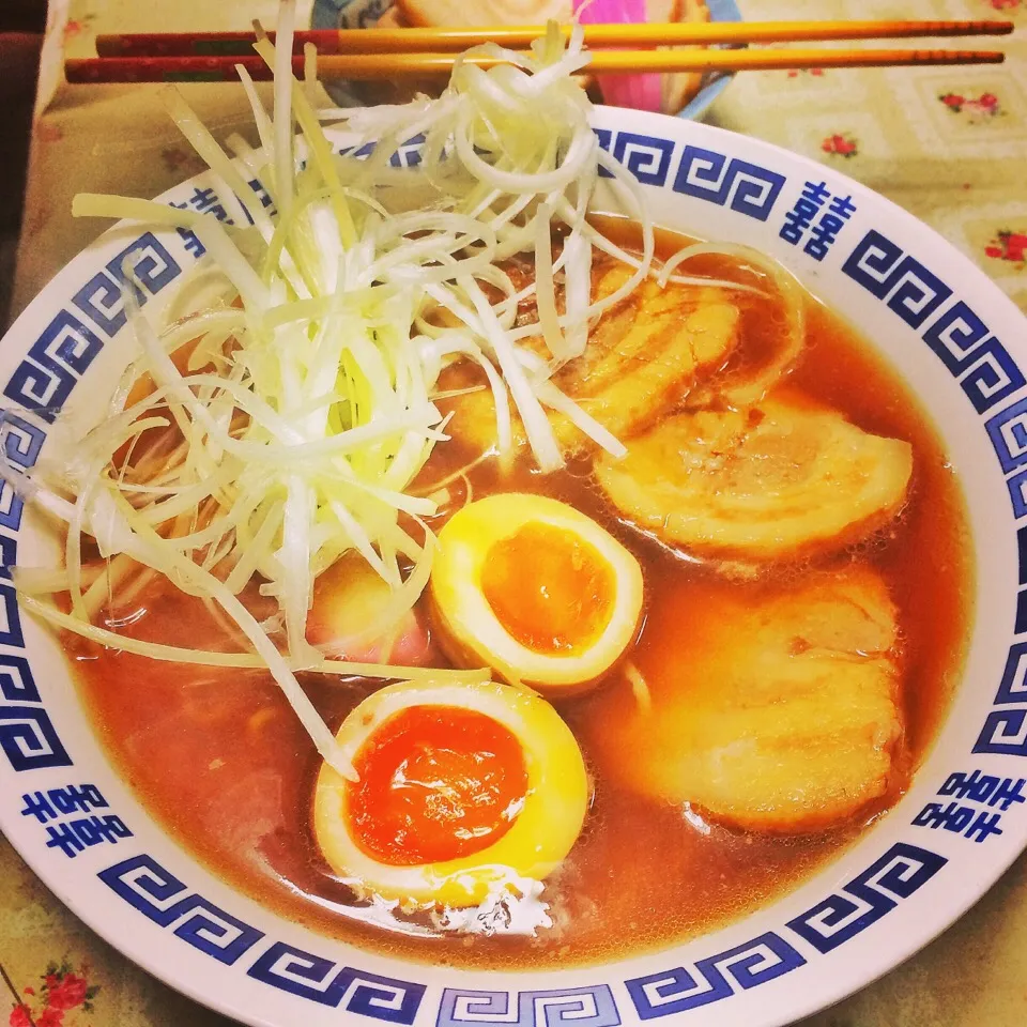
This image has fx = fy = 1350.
For a 4 inches opening, is the chashu pork slice located at column 766, row 707 narrow enough? Reply YES or NO.
YES

The egg white located at column 508, row 851 — how wide is it in reality?
Around 1.7 inches

I'd like to know the width of the egg yolk located at column 435, row 785.
Around 1.2 inches

How far should the jaws open to grab the soft-boiled egg half located at column 450, row 793?
Around 1.7 inches

